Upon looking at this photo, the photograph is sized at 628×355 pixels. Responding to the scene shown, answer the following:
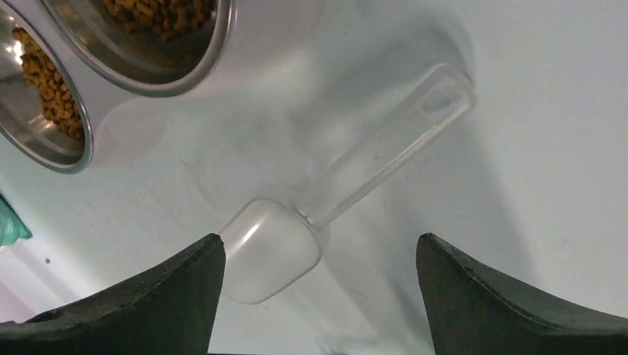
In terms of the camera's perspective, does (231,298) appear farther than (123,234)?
No

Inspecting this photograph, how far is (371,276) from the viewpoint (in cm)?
29.5

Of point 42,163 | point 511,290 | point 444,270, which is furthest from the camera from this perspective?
point 42,163

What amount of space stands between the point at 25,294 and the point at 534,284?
0.89 m

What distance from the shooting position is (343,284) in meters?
0.32

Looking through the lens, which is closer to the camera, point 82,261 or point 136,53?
point 136,53

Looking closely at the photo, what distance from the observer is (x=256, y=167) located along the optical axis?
285 mm

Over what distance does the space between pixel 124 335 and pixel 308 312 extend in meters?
0.30

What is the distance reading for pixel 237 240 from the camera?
336 mm

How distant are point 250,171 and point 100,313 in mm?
217

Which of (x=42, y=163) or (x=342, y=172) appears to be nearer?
(x=342, y=172)

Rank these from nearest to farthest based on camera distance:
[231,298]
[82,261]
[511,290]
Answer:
[511,290]
[231,298]
[82,261]

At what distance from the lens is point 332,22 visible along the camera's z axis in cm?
20.4

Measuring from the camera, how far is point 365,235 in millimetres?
275

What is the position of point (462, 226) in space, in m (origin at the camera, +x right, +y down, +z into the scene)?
(0.089, 0.030, 0.236)

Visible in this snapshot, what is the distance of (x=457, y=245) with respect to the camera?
24.5 centimetres

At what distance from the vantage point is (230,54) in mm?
182

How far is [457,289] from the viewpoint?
10.2 cm

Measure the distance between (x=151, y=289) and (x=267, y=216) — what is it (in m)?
0.22

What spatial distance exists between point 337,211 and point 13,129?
263 mm

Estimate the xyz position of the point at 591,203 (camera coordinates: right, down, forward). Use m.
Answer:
(0.139, 0.013, 0.195)

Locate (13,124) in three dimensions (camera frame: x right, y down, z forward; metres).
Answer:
(-0.236, -0.042, 0.314)

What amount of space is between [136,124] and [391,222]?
19.0cm
